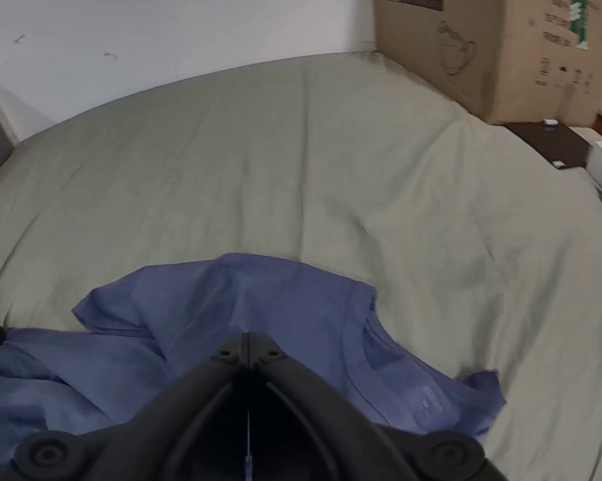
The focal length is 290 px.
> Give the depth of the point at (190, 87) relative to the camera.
Its depth is about 72.3 centimetres.
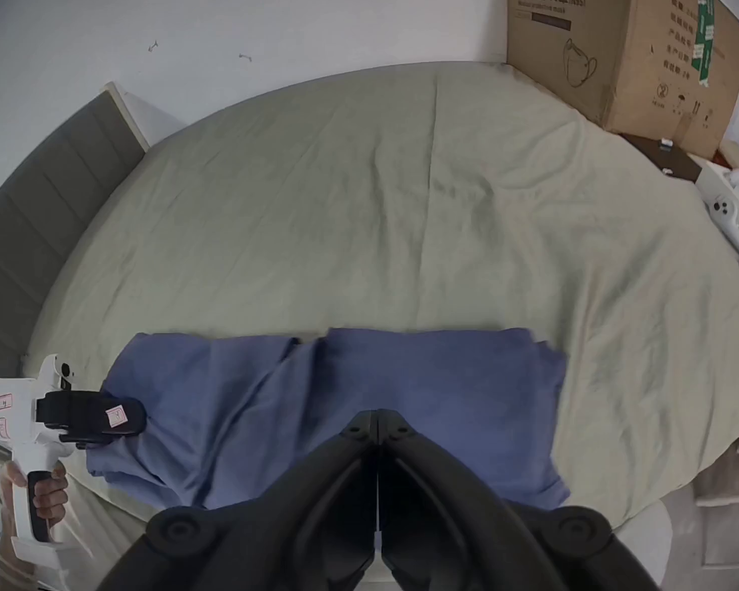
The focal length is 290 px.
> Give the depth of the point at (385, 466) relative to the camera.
Its depth is about 8.2 centimetres.
